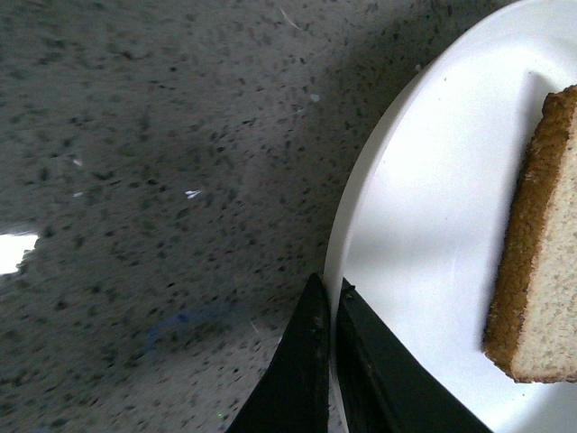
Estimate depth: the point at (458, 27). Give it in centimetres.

13.3 centimetres

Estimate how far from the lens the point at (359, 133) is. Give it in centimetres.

12.1 centimetres

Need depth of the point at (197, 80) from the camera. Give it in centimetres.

9.4 centimetres

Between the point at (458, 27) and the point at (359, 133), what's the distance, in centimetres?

6.0 centimetres

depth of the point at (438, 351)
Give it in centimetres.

13.3 centimetres

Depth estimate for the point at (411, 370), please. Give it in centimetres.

6.6 centimetres

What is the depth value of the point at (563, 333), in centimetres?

14.4 centimetres

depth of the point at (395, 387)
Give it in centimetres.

6.2 centimetres

